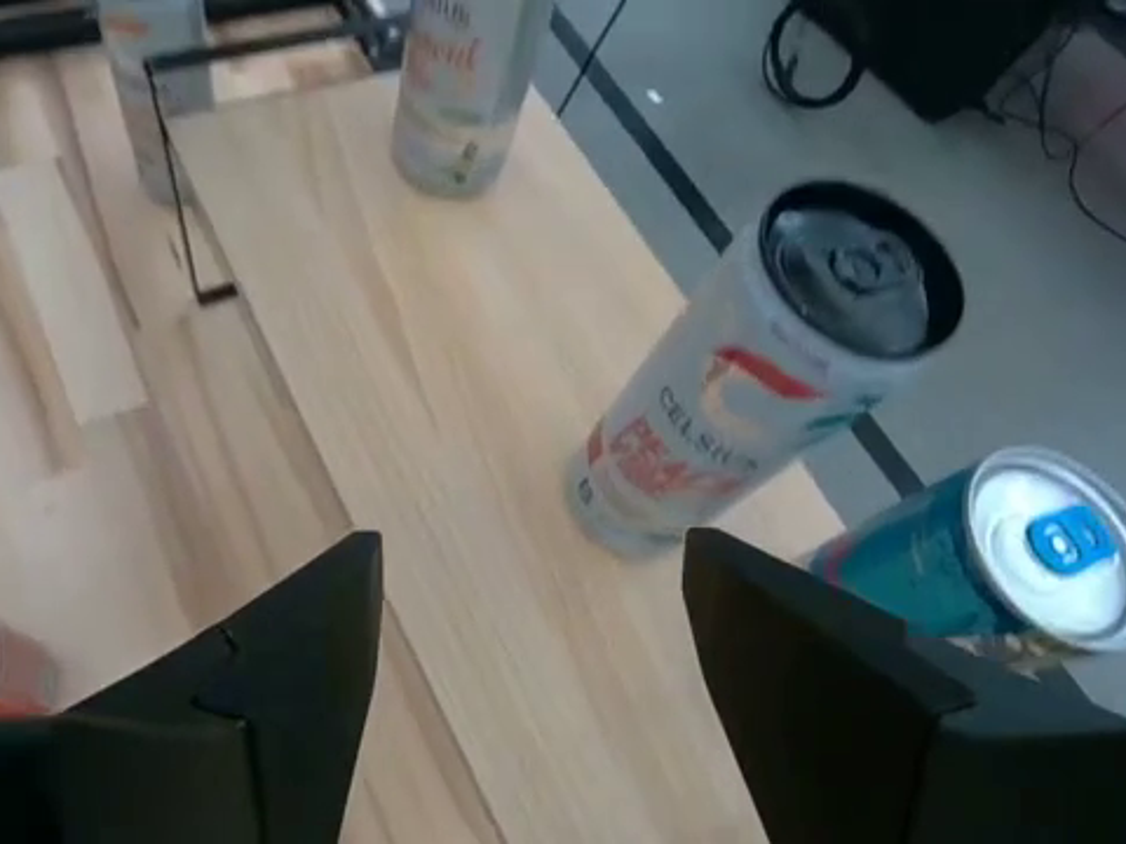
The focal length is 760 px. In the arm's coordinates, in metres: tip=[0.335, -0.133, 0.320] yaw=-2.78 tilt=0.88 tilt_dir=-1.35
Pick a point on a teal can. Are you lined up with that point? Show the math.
Teal can: at (1005, 563)
Spot straight below the gripper: (383, 770)
Offset right in the picture ≈ 0.131 m
Offset up in the picture ≈ 0.024 m
Picture right, in the arm's axes = (cos(yaw), sin(yaw)) = (cos(-2.78), sin(-2.78)) = (-0.935, -0.354)
Picture up, in the arm's axes = (-sin(yaw), cos(yaw)) = (0.354, -0.935)
Move = offset right × picture right + offset up × picture up = 0.131 × (-0.935, -0.354) + 0.024 × (0.354, -0.935) = (-0.114, -0.069) m
Target = tip + move = (0.335, -0.133) + (-0.114, -0.069) = (0.221, -0.202) m
Length of the move = √((-0.114)² + (-0.069)²) = 0.133 m
Lined up (within 0.02 m)? 0.133 ≥ 0.02, so no
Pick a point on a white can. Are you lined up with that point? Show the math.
White can: at (756, 373)
Spot straight below the gripper: (383, 770)
Offset right in the picture ≈ 0.073 m
Offset up in the picture ≈ 0.071 m
Picture right, in the arm's axes = (cos(yaw), sin(yaw)) = (cos(-2.78), sin(-2.78)) = (-0.935, -0.354)
Picture up, in the arm's axes = (-sin(yaw), cos(yaw)) = (0.354, -0.935)
Move = offset right × picture right + offset up × picture up = 0.073 × (-0.935, -0.354) + 0.071 × (0.354, -0.935) = (-0.043, -0.092) m
Target = tip + move = (0.335, -0.133) + (-0.043, -0.092) = (0.292, -0.225) m
Length of the move = √((-0.043)² + (-0.092)²) = 0.102 m
Lined up (within 0.02 m)? 0.102 ≥ 0.02, so no
